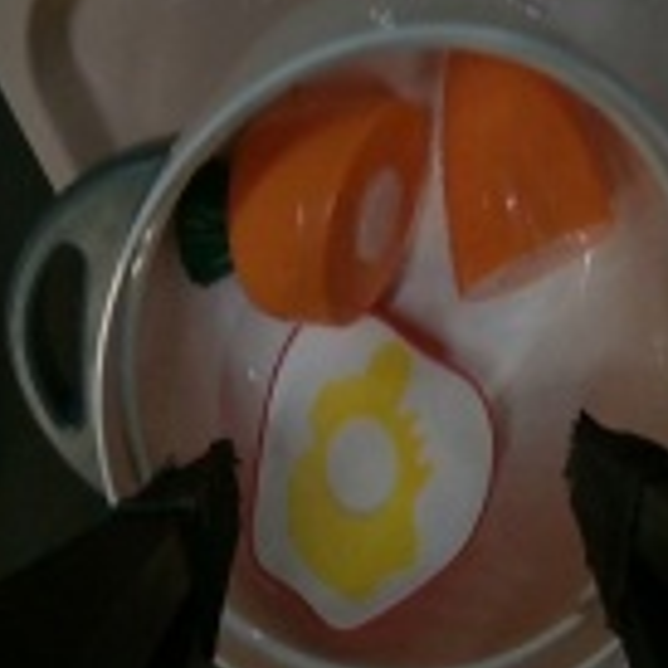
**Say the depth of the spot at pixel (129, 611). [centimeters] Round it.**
9

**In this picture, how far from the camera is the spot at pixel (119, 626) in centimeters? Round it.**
9

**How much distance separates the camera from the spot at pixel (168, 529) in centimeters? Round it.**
11

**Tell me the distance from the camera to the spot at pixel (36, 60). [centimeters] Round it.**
17

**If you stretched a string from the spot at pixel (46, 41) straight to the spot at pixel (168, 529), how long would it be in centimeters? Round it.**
10

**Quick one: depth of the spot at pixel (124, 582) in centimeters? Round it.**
9

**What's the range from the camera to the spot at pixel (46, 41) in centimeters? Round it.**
17

